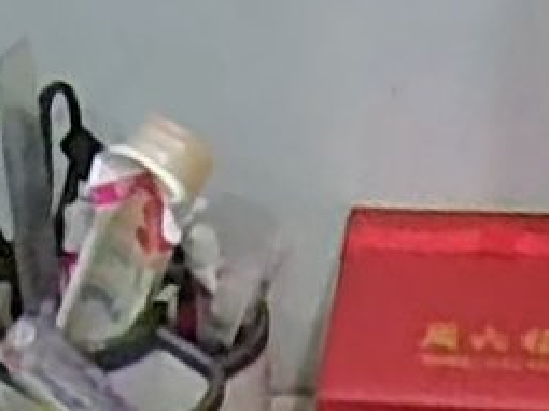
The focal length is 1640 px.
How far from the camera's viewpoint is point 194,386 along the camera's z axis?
26.55 inches

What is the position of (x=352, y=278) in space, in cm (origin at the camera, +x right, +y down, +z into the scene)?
(3.1, 2.9, 66.4)

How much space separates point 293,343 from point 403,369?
141mm

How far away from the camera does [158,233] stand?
648mm

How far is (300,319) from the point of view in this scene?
766 mm

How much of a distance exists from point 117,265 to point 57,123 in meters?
0.065

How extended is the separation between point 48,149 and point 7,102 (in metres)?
0.040

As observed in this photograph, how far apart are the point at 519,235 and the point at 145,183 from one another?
16.5cm

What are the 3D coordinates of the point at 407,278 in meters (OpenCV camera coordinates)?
(0.054, 0.029, 0.668)

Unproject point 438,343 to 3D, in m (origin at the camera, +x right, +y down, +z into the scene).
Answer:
(0.063, 0.053, 0.645)

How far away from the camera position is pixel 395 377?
0.630m

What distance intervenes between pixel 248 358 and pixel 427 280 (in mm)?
84

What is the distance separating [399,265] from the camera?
0.674 m

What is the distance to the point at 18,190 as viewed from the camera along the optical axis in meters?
0.653

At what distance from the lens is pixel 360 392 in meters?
0.628

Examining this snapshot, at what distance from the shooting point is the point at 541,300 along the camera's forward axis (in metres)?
0.658

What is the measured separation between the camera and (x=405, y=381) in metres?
0.630

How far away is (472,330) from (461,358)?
15 mm
